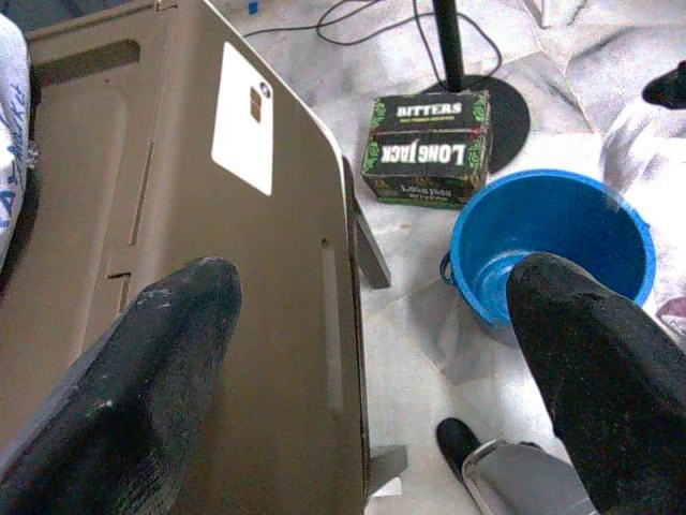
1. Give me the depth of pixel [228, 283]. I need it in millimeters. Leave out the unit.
94
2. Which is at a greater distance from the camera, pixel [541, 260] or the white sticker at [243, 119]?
white sticker at [243, 119]
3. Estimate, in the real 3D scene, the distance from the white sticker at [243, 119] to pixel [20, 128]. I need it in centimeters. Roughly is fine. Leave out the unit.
12
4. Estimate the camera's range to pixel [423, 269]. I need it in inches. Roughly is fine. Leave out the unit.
35
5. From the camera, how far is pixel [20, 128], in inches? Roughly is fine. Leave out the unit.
10
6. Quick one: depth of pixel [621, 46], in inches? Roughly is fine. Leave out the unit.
38
